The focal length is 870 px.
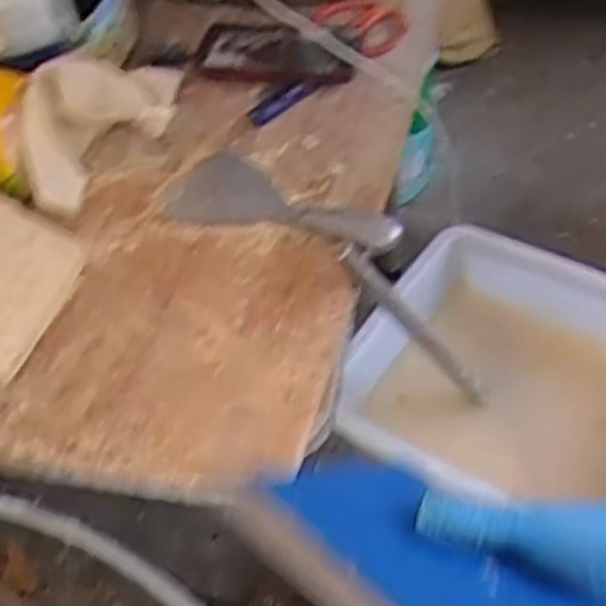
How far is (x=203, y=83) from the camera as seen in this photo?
2.963 ft

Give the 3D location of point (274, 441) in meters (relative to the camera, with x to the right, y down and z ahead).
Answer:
(-0.019, 0.098, 0.614)

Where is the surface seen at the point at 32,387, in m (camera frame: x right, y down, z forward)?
(-0.200, 0.067, 0.688)

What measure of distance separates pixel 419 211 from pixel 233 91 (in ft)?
2.366

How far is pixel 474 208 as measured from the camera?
1539 millimetres

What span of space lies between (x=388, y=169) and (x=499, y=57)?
3.588 feet

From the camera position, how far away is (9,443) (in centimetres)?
63.5

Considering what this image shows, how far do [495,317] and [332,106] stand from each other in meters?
0.263

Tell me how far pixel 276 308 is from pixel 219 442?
133mm

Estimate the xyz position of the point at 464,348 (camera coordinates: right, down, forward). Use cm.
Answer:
(16.7, 4.7, 89.0)

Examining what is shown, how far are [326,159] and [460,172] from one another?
2.448 feet

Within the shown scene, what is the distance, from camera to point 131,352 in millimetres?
688

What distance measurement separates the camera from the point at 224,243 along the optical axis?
76.6cm

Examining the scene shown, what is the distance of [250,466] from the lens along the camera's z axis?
60.8 cm

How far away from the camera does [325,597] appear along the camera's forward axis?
330 millimetres

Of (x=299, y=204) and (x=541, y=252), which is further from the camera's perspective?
(x=541, y=252)

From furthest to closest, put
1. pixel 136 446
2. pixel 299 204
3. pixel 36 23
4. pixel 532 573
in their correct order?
pixel 36 23 → pixel 299 204 → pixel 136 446 → pixel 532 573

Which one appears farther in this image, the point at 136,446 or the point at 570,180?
the point at 570,180

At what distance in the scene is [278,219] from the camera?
77.3 cm

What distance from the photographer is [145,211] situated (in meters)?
0.787

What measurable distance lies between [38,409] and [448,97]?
3.865 ft

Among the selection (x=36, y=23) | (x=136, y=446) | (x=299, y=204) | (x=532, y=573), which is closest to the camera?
(x=532, y=573)
